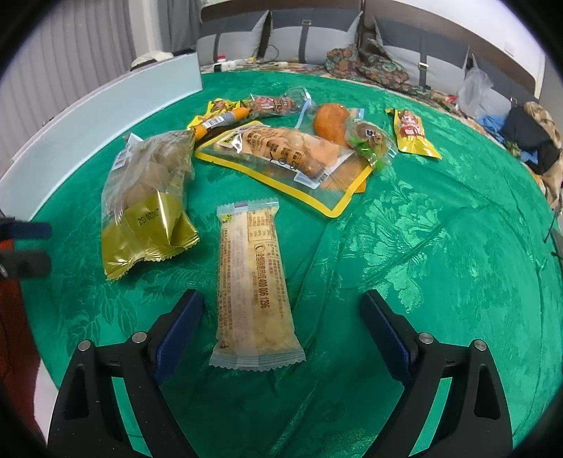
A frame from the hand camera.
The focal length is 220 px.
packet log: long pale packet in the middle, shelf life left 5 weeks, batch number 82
Operator: Estimate how far from the lens the small yellow-and-red sachet at (411, 132) is.
Robot: 8.3 inches
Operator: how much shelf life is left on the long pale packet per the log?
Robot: The log says it has 5 weeks of shelf life left.
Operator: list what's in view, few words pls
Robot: snack packets, green tablecloth, chairs, black gripper fingers
Operator: Estimate the extra distance from the camera to the yellow-edged pouch at (292, 165) compared with the gold-bottomed bag at (147, 200).
Robot: 2.2 inches
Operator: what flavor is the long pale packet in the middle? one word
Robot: unknown
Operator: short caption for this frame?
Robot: Gripper over snack packets on green table
Operator: Would you say the green cloth at (439, 246) or the small green-twisted wrapped sweet at (370, 141) is farther from the camera?
Robot: The small green-twisted wrapped sweet
